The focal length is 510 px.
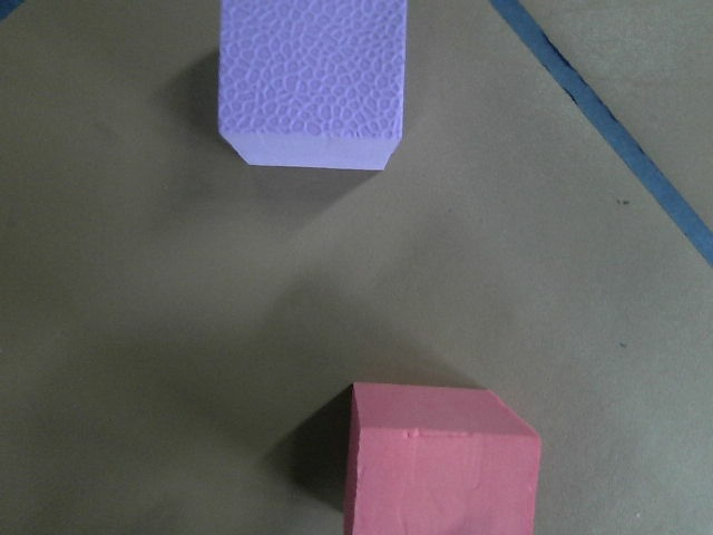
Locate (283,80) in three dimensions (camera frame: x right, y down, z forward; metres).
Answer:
(-0.024, -0.059, 0.165)

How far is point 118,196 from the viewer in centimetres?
22.2

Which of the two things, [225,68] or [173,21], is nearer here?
[225,68]

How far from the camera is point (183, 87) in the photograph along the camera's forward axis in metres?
0.222

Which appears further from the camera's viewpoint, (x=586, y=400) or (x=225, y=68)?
(x=586, y=400)

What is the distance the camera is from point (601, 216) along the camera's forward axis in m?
0.233

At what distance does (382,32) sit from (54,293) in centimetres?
17.3

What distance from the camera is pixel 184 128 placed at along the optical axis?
0.223 metres

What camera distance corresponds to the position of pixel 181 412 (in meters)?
0.225

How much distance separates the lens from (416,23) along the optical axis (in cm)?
22.7

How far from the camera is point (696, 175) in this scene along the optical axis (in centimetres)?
23.5

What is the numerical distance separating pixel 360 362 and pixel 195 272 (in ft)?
0.271

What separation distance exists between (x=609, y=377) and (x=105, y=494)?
0.758ft

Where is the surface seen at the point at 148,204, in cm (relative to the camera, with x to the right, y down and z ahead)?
(-9.0, -2.6, 22.3)

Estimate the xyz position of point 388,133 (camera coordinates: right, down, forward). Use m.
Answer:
(0.010, -0.043, 0.168)

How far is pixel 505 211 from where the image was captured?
0.757 feet

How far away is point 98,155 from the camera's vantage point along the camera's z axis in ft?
0.725

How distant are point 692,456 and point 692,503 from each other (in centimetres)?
2.2

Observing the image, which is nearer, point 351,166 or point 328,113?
point 328,113

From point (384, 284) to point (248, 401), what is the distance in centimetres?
7.9

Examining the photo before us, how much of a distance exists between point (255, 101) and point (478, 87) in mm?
111
